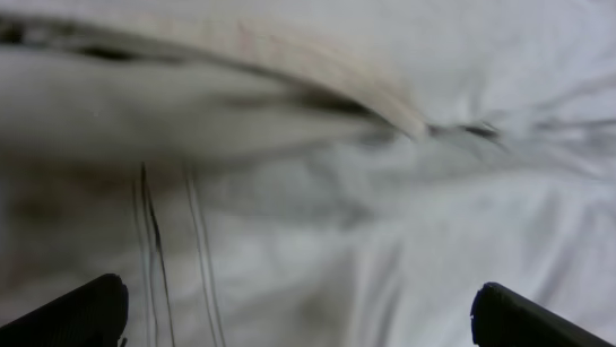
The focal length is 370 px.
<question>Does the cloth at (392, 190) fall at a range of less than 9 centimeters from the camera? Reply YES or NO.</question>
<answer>NO</answer>
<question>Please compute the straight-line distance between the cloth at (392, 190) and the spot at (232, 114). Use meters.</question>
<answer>Roughly 0.098 meters</answer>
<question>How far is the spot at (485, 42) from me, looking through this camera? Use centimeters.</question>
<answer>Roughly 23.9 centimeters</answer>
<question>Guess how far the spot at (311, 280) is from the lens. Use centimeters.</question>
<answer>Roughly 18.8 centimeters</answer>
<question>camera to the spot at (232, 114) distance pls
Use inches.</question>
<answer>Roughly 7.1 inches</answer>
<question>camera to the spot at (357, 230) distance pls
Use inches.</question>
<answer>Roughly 7.8 inches</answer>
